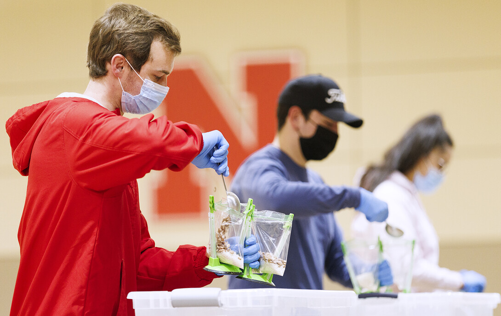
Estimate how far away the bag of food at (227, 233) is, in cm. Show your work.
Edge pixels: (212, 196), (208, 271)
Real size ≈ 15.3 cm
Size in the image = √((212 - 208)² + (271 - 196)²) = 75 px
Focal length ≈ 2160 px
Depth = focal length × real size / size in the image = 2160 × 15.3 / 75 = 440.6 cm
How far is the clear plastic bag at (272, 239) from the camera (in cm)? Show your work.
Edge pixels: (273, 211), (264, 273)
Real size ≈ 12.9 cm
Size in the image = √((273 - 264)² + (273 - 211)²) = 63 px
Depth = focal length × real size / size in the image = 2160 × 12.9 / 63 = 442.3 cm
